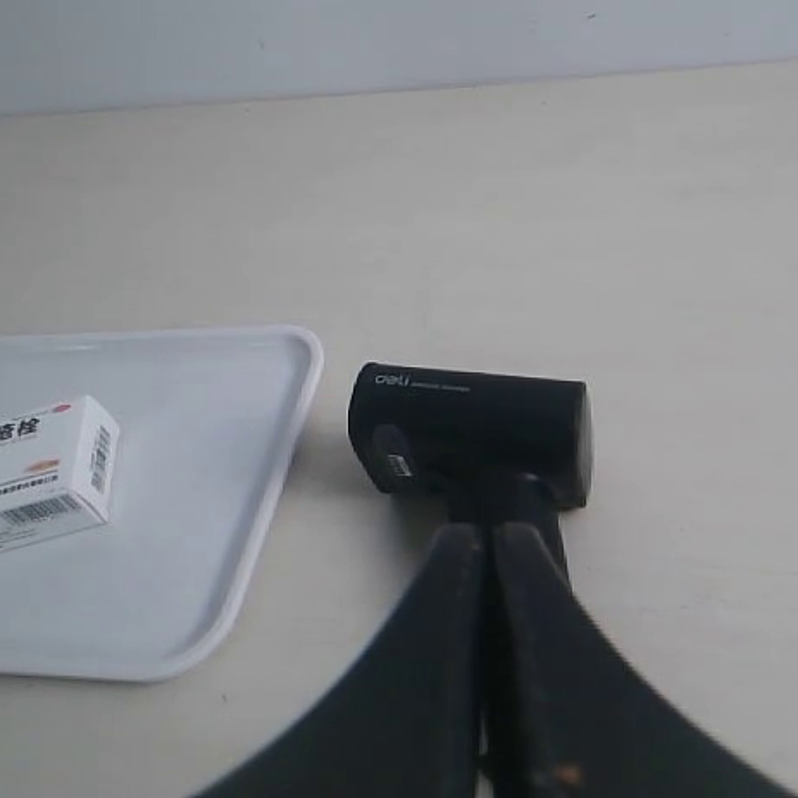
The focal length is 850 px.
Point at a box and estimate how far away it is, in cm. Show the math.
Position in the image: (26, 478)
Opposite edges: (7, 418), (36, 542)
Span in pixels = √((36 − 7)² + (542 − 418)²) = 127 px
Real span ≈ 6.4 cm
Depth = focal length × real span ÷ span in pixels = 850 × 6.4 ÷ 127 = 42.8 cm
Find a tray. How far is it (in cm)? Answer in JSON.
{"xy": [130, 598], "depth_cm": 37.6}
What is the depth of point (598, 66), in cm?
58.5
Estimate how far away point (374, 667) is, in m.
0.080
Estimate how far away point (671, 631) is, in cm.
32.1
